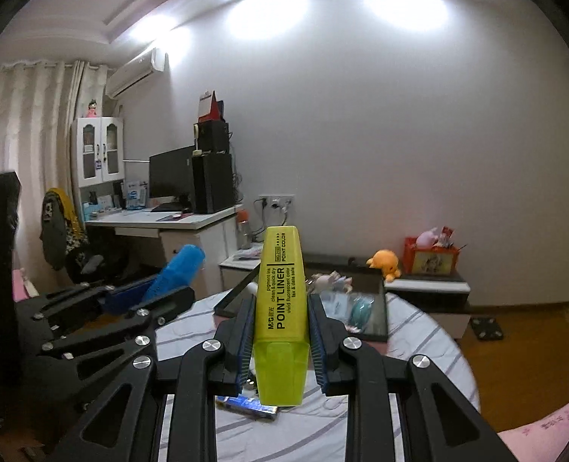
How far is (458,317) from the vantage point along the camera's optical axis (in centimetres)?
94.0

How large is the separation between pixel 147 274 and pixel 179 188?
1.131m

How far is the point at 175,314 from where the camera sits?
12.9 centimetres

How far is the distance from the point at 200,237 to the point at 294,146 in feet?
2.619

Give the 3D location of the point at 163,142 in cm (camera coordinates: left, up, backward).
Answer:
(104.0, 78.1, -173.0)

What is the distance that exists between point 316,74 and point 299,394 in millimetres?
1587

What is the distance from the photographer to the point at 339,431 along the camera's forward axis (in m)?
0.183

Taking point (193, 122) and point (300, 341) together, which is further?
point (193, 122)

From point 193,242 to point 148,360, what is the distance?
119.3 centimetres

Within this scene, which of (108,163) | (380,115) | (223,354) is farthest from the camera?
(108,163)

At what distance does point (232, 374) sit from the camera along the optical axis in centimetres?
6.4

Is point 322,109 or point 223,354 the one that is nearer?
point 223,354

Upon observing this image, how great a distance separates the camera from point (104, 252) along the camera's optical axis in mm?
1535

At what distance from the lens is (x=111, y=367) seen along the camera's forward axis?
0.061 metres

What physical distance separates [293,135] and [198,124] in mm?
597

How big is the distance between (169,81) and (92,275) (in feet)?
5.680

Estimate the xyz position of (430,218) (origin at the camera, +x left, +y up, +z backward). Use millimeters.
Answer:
(-915, 90, -1255)

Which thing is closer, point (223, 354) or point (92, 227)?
point (223, 354)

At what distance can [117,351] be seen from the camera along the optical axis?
72 millimetres

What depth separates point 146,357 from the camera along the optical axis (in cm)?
6.2

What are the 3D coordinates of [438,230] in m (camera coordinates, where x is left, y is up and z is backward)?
(-0.981, 0.018, -1.252)

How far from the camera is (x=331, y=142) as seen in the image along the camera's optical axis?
133.8cm

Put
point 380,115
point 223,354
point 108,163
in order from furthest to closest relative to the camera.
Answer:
1. point 108,163
2. point 380,115
3. point 223,354
